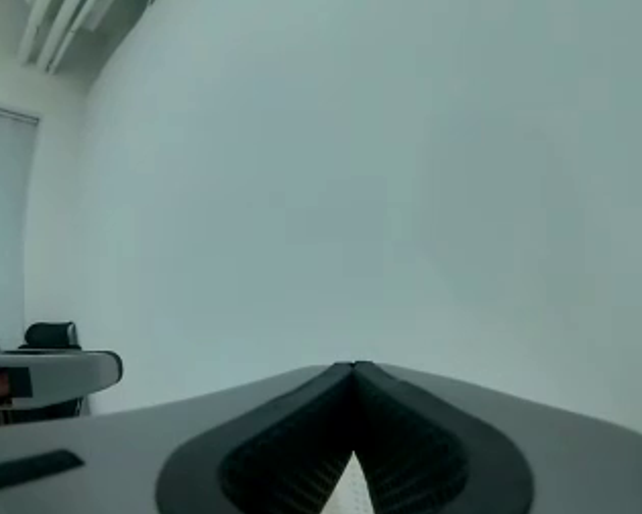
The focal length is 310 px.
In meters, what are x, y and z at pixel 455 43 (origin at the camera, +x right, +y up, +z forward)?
(0.197, 0.313, 0.361)

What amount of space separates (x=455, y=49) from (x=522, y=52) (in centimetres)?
9.9

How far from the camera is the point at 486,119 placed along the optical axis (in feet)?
1.139

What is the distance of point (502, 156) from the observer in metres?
0.339

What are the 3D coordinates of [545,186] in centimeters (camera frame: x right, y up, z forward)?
(27.2, 7.8, 31.1)

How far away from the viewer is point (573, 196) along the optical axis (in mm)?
292

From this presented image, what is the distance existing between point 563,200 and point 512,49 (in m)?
0.222

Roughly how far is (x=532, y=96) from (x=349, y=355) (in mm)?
456

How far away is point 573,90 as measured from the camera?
276 mm

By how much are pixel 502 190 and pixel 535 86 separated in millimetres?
150

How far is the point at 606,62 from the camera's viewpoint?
0.799ft

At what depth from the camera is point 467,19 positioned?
13.62 inches

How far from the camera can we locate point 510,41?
31.4cm

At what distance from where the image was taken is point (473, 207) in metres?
0.365

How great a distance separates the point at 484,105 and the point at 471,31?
0.127 metres

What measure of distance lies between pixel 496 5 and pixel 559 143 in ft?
0.786

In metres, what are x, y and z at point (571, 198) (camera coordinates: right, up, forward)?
(0.297, 0.060, 0.293)

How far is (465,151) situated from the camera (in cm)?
36.7
